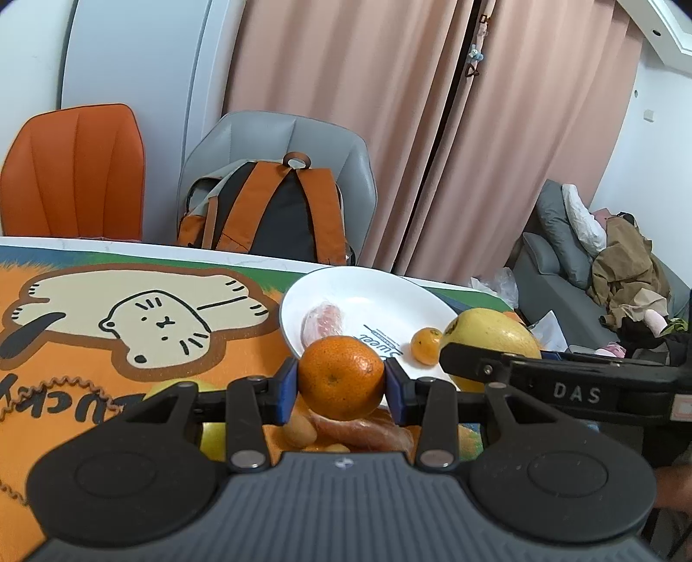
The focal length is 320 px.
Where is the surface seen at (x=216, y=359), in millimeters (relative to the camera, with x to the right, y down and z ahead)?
(-114, 64, 270)

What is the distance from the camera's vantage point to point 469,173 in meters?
1.475

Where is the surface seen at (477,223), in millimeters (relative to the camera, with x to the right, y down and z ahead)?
(769, -367, 1695)

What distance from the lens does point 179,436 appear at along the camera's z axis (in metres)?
0.061

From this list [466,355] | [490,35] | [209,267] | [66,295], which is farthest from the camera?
[490,35]

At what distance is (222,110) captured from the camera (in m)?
1.138

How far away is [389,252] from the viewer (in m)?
1.677

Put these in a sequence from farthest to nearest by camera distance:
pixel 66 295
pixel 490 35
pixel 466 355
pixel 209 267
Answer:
pixel 490 35
pixel 209 267
pixel 66 295
pixel 466 355

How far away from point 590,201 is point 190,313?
2646 mm

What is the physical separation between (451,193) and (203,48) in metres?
1.302

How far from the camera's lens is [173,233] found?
93.4cm

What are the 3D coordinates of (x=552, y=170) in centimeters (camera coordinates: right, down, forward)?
(131.8, -73.8, 160.3)

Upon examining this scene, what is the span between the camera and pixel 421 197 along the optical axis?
1.533 m

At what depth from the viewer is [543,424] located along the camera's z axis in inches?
2.38

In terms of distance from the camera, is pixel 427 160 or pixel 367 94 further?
pixel 427 160

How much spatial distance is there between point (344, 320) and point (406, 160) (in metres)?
1.255

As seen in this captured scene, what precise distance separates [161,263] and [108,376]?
183 millimetres

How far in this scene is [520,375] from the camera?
12.6 cm

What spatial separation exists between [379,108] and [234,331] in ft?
4.233

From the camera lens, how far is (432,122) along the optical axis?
1.290 metres

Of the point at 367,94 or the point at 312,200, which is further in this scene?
the point at 367,94

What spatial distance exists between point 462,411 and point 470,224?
1778mm

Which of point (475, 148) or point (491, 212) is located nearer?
point (475, 148)
